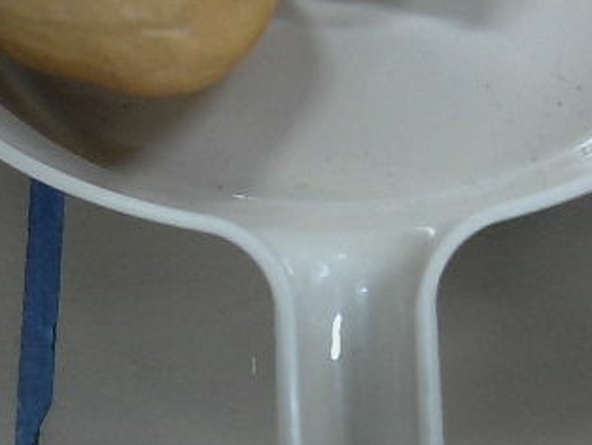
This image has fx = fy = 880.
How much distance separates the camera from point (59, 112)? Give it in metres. 0.223 metres
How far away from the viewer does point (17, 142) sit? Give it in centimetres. 19.3 centimetres
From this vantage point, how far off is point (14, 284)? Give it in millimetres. 246 millimetres
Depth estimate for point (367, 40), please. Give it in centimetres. 23.3 centimetres
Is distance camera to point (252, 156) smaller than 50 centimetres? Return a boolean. true
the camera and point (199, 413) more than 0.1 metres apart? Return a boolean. true
